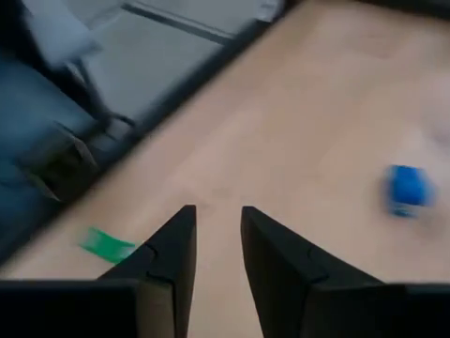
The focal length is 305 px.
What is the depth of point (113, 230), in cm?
23.8
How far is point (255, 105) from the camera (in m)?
0.310
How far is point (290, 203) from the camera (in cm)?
24.2
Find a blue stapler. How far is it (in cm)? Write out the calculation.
Position in the image: (408, 189)
Endpoints: (409, 166), (409, 217)
Size in the image = 217 − 166 = 51 px
Actual size ≈ 3.9 cm
Distance from the camera = focal length × actual size / size in the image = 305 × 3.9 / 51 = 23.3 cm
